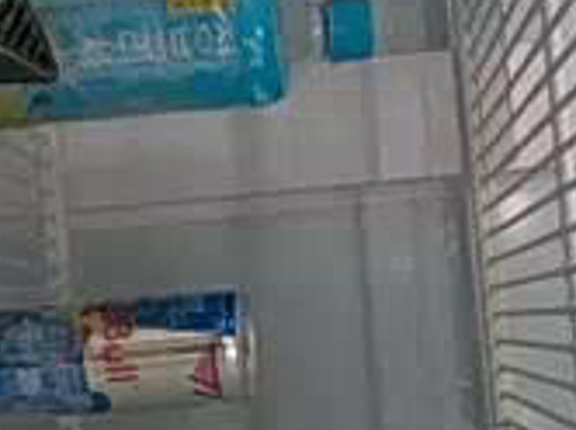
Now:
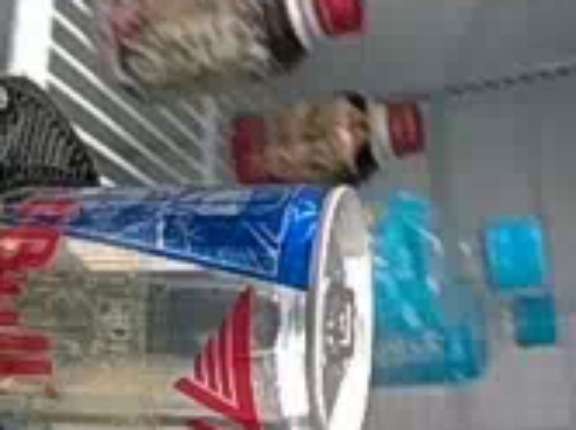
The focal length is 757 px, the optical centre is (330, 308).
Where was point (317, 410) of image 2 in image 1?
moved
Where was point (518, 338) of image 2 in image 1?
[327, 48]
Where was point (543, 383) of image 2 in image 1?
[340, 134]
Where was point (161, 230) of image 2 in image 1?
moved
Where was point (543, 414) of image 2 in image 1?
[340, 169]
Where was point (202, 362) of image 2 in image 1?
moved
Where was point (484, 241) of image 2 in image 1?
out of view
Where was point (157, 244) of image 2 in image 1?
moved
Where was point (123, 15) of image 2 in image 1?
out of view
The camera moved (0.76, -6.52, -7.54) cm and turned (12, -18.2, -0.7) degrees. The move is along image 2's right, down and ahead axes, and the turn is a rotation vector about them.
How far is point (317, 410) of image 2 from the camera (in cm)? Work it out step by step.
Match in image 1: it moved, so can't triangulate
Depth ≈ 12.9 cm
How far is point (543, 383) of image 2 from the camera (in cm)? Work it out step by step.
Match in image 1: (340, 134)
Lens distortion: small
Corrected for the turn = (340, 134) rotated by (-12, 18.2, 0.7) degrees = (589, 293)
Disparity in y = 293 − 383 = -90 px
Pixels from centre = 293 − 308 = -15 px
Depth = (focal length × move down − pixels from centre × move ahead) / disparity = (757 × (-6.52) − (-15) × (-7.54)) / (-90) = (-4935.64 − 113.1) / (-90) = -5048.74 / (-90) = 56.1 cm
